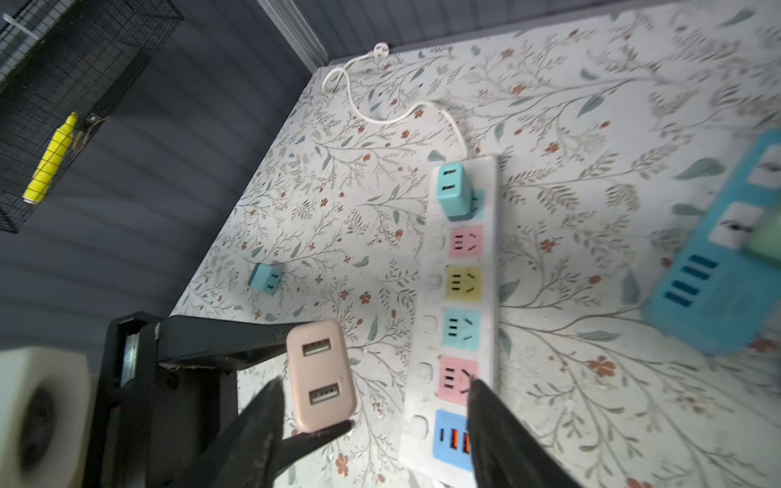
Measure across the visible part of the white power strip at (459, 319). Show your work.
Actual size ≈ 7.6 cm
Endpoints: (415, 315), (496, 324)
Apparent size = √((496 − 415)² + (324 − 315)²) = 81 px
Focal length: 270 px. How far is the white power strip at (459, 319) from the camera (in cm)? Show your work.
Depth = focal length × actual size / apparent size = 270 × 7.6 / 81 = 25.3 cm
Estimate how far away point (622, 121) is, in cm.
28.6
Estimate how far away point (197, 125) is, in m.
0.593
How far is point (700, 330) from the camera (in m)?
0.181
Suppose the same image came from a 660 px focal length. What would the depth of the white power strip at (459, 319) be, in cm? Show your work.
Depth = focal length × actual size / apparent size = 660 × 7.6 / 81 = 61.9 cm
